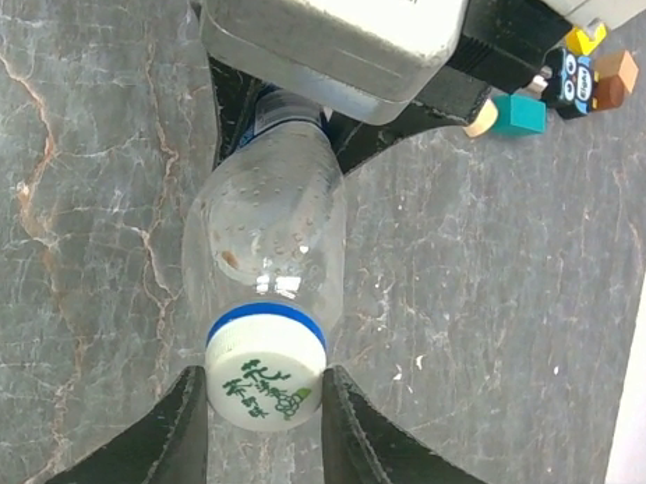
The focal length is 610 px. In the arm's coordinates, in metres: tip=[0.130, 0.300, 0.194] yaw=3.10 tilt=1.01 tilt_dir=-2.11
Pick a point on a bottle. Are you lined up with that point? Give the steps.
Bottle: pixel (265, 218)
Where the gripper would land, going straight down: (266, 375)
Gap right in the image ≈ 0.010 m
Gap up in the image ≈ 0.039 m
Image right, in the arm's axes = (cos(yaw), sin(yaw)) = (cos(3.10), sin(3.10)) = (-0.999, 0.042)
Image up, in the arm's axes = (-sin(yaw), cos(yaw)) = (-0.042, -0.999)
Move = gap right × image right + gap up × image up = 0.010 × (-0.999, 0.042) + 0.039 × (-0.042, -0.999) = (-0.012, -0.039) m
New position = tip + move = (0.130, 0.300) + (-0.012, -0.039) = (0.118, 0.261) m
Distance to move = √((-0.012)² + (-0.039)²) = 0.041 m
Lined up (within 0.02 m)? 0.041 ≥ 0.02, so no
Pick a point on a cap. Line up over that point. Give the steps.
Cap: pixel (265, 341)
Where the gripper would land, going straight down: (266, 375)
Gap right in the image ≈ -0.005 m
Gap up in the image ≈ 0.009 m
Image right, in the arm's axes = (cos(yaw), sin(yaw)) = (cos(3.10), sin(3.10)) = (-0.999, 0.042)
Image up, in the arm's axes = (-sin(yaw), cos(yaw)) = (-0.042, -0.999)
Move = gap right × image right + gap up × image up = -0.005 × (-0.999, 0.042) + 0.009 × (-0.042, -0.999) = (0.005, -0.009) m
New position = tip + move = (0.130, 0.300) + (0.005, -0.009) = (0.135, 0.291) m
Distance to move = √(0.005² + (-0.009)²) = 0.010 m
Lined up before the move (within 0.02 m)? 0.010 < 0.02, so yes
